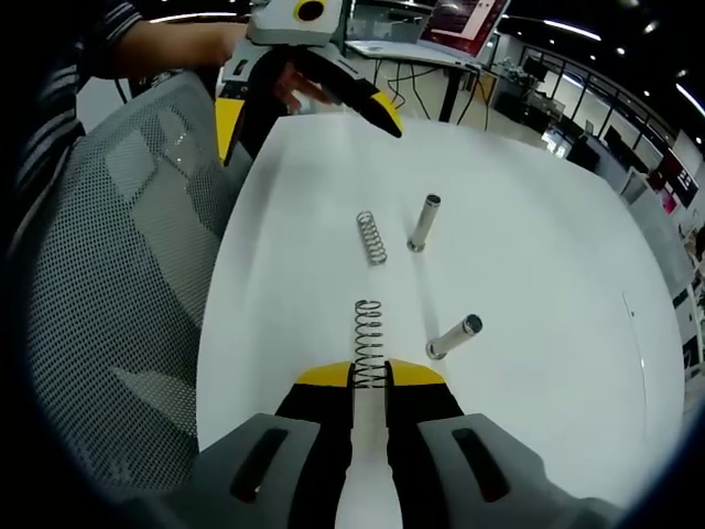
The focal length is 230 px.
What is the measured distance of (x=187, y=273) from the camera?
0.597 feet

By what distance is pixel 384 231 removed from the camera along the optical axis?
22.5 centimetres

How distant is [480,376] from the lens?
14.8 centimetres

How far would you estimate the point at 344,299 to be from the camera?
0.594ft

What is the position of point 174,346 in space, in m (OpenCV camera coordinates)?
(-0.164, 0.075, 0.146)

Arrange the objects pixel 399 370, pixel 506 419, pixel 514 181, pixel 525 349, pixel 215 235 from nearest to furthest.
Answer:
pixel 399 370, pixel 506 419, pixel 525 349, pixel 215 235, pixel 514 181

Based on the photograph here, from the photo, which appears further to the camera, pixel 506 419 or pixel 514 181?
pixel 514 181

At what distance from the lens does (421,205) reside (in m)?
0.25

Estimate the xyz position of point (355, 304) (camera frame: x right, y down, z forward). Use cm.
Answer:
(-0.5, 3.4, 17.9)

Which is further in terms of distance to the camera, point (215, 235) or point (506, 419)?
point (215, 235)

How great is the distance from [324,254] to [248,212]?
0.343ft

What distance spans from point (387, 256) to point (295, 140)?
0.26 meters

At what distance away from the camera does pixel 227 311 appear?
0.17 metres

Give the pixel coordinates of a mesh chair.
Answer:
(122, 254)

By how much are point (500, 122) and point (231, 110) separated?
4.63 meters

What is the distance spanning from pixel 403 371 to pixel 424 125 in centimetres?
46.5

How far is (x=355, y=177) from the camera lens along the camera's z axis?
0.898 feet

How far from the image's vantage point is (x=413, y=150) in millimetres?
331
